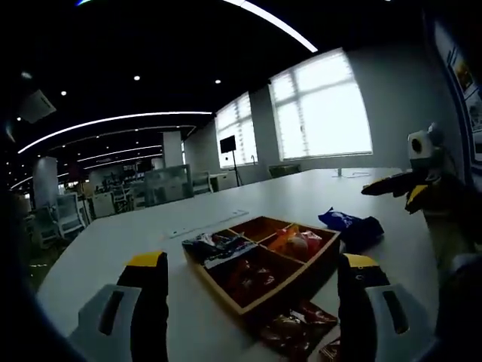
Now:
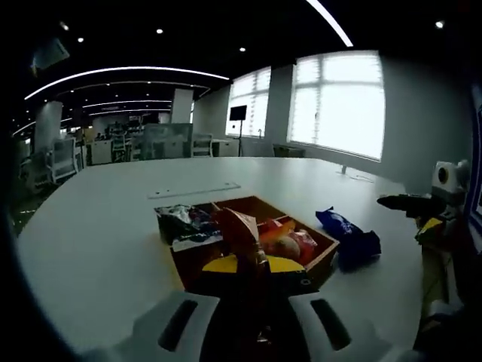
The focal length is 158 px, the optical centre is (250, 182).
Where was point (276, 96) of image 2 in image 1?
[259, 120]
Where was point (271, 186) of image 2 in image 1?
[275, 205]
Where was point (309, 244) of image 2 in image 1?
[314, 239]
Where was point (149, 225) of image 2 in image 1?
[176, 258]
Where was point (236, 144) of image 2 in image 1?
[233, 175]
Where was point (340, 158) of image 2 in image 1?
[334, 162]
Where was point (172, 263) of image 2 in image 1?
[209, 277]
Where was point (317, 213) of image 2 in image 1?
[320, 216]
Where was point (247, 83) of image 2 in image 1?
[229, 113]
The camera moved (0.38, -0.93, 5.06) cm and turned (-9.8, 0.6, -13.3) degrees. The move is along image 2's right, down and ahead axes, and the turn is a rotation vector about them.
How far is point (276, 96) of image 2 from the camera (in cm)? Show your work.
Same point in image 1: (259, 120)
Lens distortion: too large to triangulate
Estimated depth ≈ 292.3 cm
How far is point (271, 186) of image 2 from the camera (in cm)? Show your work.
Same point in image 1: (275, 205)
Lens distortion: small
Corrected for the turn = (275, 205) rotated by (9.8, -0.6, 13.3) degrees = (270, 183)
Disparity in y = 183 - 186 = -3 px, too small to triangulate
Estimated depth ≈ 56.4 cm
